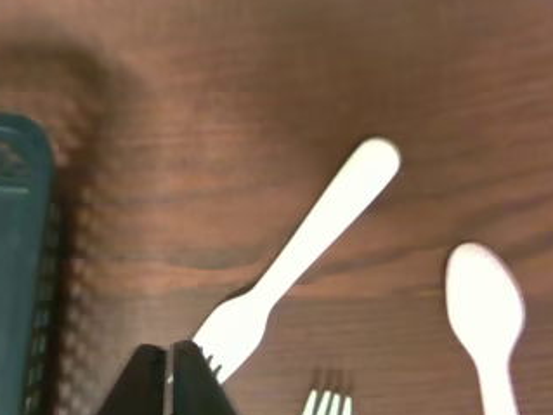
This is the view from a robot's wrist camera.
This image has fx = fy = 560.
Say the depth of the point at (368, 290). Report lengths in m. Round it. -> 0.29
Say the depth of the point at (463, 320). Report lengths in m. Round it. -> 0.29
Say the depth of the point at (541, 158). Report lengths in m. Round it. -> 0.31
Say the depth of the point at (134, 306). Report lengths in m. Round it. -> 0.28
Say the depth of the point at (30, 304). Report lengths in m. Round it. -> 0.21
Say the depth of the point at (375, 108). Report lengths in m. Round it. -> 0.31
